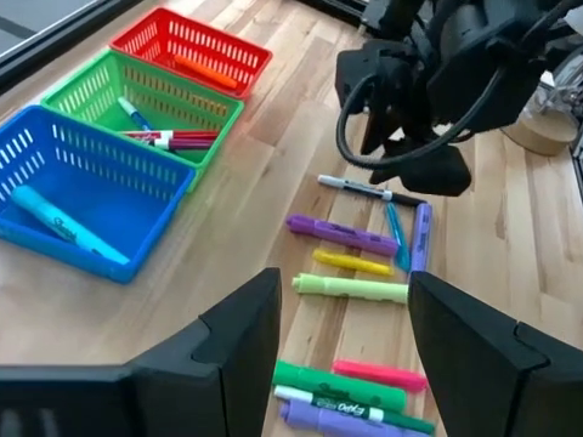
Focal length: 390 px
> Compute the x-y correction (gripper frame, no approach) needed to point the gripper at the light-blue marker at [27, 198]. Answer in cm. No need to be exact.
You'd move 25 centimetres to the left and 4 centimetres down.
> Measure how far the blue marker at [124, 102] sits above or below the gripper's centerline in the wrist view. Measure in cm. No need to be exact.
It's 3 centimetres up.
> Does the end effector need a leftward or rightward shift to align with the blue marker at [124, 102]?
Left, as far as I can tell.
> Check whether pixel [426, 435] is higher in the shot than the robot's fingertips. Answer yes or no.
No.
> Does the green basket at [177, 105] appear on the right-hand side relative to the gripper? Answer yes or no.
No
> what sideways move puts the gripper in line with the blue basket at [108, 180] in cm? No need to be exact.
Probably 21 centimetres to the left.
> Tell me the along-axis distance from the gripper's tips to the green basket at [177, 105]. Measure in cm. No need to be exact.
Something like 35 centimetres.
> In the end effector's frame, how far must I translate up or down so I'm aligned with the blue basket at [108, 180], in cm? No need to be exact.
In the end effector's frame, the vertical correction needed to align with the blue basket at [108, 180] is 4 centimetres down.
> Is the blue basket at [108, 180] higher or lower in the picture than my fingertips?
In the picture, the blue basket at [108, 180] appears higher than the fingertips.
